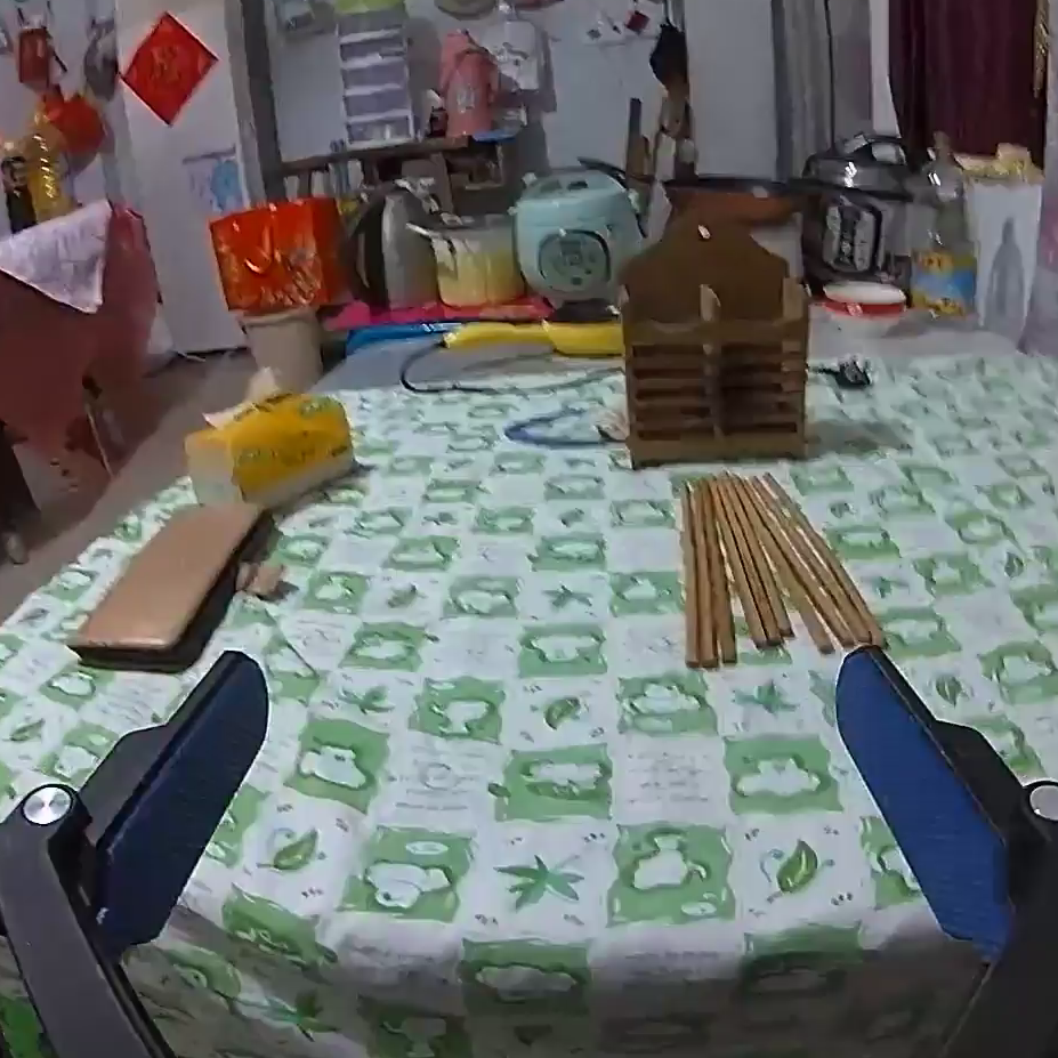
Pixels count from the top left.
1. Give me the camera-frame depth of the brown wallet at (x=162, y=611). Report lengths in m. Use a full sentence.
The range from the camera to the brown wallet at (x=162, y=611) is 0.361 metres.
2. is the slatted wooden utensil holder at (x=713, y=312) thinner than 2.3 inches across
no
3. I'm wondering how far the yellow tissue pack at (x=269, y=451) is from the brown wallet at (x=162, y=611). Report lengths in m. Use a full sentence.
As the crow flies, the brown wallet at (x=162, y=611) to the yellow tissue pack at (x=269, y=451) is 0.180 metres.
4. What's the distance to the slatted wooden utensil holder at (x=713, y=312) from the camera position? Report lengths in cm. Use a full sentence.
Measured from the camera, the slatted wooden utensil holder at (x=713, y=312) is 51.4 centimetres away.
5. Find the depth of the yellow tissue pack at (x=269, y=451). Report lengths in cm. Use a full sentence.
The yellow tissue pack at (x=269, y=451) sits 51.4 centimetres from the camera.
